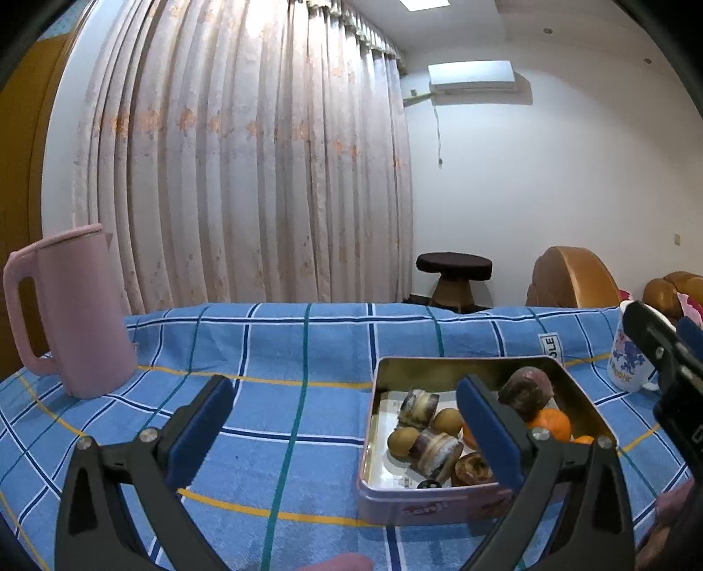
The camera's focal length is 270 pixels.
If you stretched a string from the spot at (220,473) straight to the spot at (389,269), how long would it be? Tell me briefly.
Around 211.1 cm, point to point.
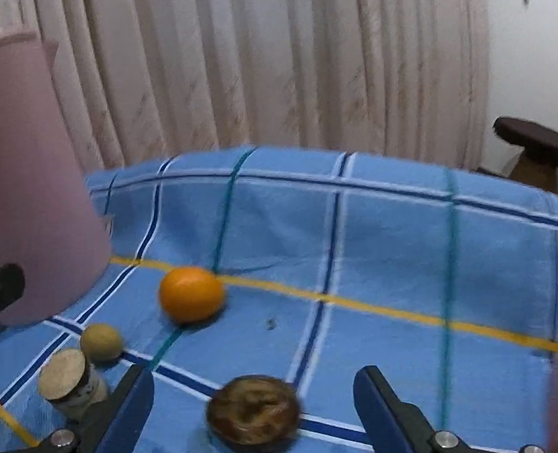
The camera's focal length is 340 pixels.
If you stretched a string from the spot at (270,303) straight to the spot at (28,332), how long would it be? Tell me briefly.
Around 18.6 cm, point to point.
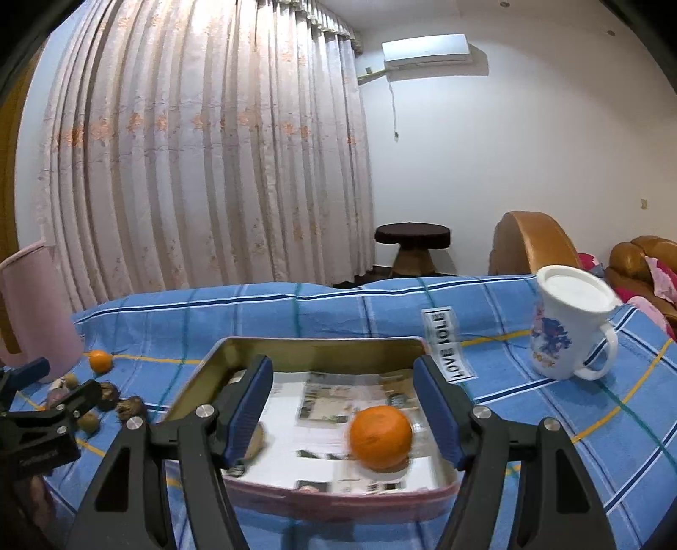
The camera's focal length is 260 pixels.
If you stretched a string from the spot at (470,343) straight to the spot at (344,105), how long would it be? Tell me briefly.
Around 224.3 cm, point to point.
